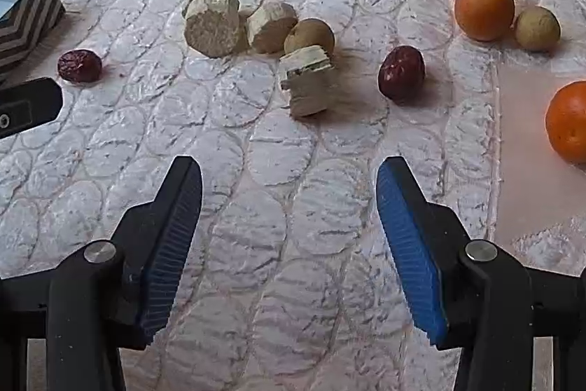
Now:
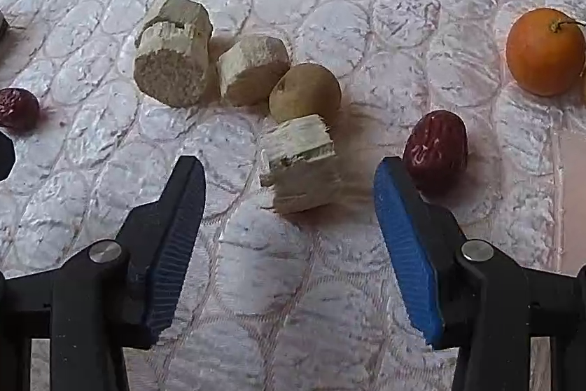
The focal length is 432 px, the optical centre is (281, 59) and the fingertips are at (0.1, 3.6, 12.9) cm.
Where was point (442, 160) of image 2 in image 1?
[404, 75]
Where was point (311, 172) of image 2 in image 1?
[315, 79]
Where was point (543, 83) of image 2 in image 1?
[482, 29]
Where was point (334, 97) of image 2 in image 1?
[330, 42]
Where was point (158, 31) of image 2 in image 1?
[202, 1]
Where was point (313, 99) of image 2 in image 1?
[315, 40]
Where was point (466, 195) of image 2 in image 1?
[425, 103]
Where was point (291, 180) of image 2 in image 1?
[301, 85]
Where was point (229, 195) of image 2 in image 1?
[257, 110]
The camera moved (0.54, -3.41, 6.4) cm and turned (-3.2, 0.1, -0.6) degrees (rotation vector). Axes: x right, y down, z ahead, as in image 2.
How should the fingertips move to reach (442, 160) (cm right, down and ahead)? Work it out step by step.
Match in image 1: (404, 75)
Lens distortion: significant, but it mostly cancels in the depth
Corrected for the turn = (404, 75) rotated by (3.2, -0.1, 0.6) degrees = (403, 52)
Shift in y = 52 − 160 = -108 px
Pixels from centre = 52 − 59 = -7 px
Depth = (focal length × move down − pixels from centre × move ahead) ÷ shift = (432 × (-3.41) − (-7) × 6.4) ÷ (-108) = (-1473.12 − (-44.8)) ÷ (-108) = -1428.32 ÷ (-108) = 13.2 cm
Right of the camera ≈ 5.3 cm
Down from the camera ≈ 3.3 cm
Offset = (right, down, depth) − fingertips = (5.3, 3.3, 13.2) − (0.1, 3.6, 12.9) = (5.2, -0.3, 0.3) cm
Between the fingers? no
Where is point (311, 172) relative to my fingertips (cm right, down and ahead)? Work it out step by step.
Match in image 1: (315, 79)
Lens distortion: small
Corrected for the turn = (315, 79) rotated by (3.2, -0.1, 0.6) degrees = (314, 55)
Shift in y = 55 − 172 = -117 px
Pixels from centre = 55 − 59 = -4 px
Depth = (focal length × move down − pixels from centre × move ahead) ÷ shift = (432 × (-3.41) − (-4) × 6.4) ÷ (-117) = (-1473.12 − (-25.6)) ÷ (-117) = -1447.52 ÷ (-117) = 12.4 cm
Right of the camera = (x − centre x) × depth ÷ focal length = (311 − 281) × 12.4 ÷ 432 = 0.9 cm
Down from the camera = (y − centre y) × depth ÷ focal length = (172 − 59) × 12.4 ÷ 432 = 3.2 cm
Offset = (right, down, depth) − fingertips = (0.9, 3.2, 12.4) − (0.1, 3.6, 12.9) = (0.8, -0.4, -0.5) cm
Between the fingers? yes
